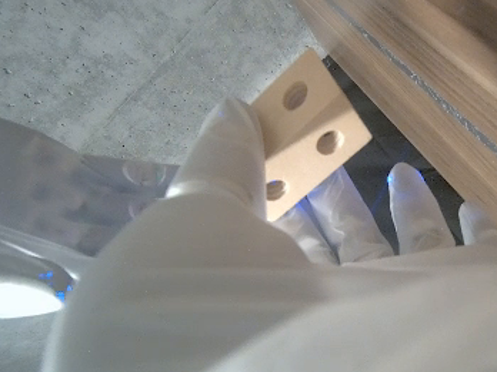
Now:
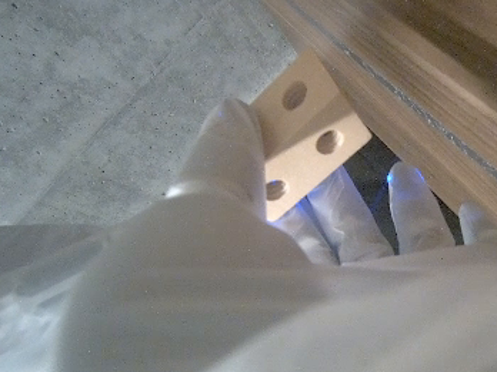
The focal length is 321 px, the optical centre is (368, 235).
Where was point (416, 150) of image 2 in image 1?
[429, 135]
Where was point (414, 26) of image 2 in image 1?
[434, 10]
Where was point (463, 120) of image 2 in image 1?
[477, 105]
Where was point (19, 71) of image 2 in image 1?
[47, 45]
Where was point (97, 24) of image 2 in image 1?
[121, 0]
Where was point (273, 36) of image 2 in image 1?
[291, 17]
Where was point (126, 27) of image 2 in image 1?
[149, 4]
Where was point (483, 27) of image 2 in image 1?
out of view
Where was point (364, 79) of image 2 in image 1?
[381, 62]
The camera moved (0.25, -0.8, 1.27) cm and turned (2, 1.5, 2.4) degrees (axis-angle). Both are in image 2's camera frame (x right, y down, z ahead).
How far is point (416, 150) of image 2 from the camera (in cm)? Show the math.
Same point in image 1: (429, 135)
Lens distortion: small, but non-square pixels can throw off triangulation
Depth by eye ≈ 46.5 cm
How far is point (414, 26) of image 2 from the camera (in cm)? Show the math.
Same point in image 1: (434, 10)
Lens distortion: small, but non-square pixels can throw off triangulation
Depth by eye ≈ 22.2 cm
